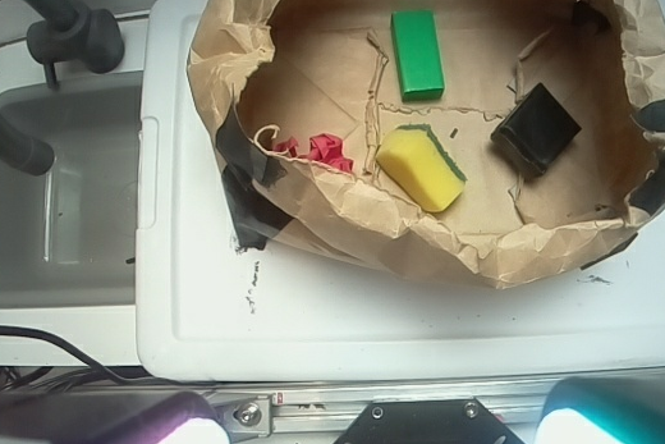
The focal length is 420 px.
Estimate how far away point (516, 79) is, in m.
0.30
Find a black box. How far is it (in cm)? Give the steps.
Position in the image: (537, 129)
Opposite edges: (509, 161), (561, 105)
Size in pixels = sqrt((561 - 509)^2 + (161 - 105)^2) = 76 px
Real size ≈ 5.0 cm
Depth = focal length * real size / size in pixels = 420 * 5.0 / 76 = 27.6 cm
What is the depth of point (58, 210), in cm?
32.6
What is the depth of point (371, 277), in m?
0.29
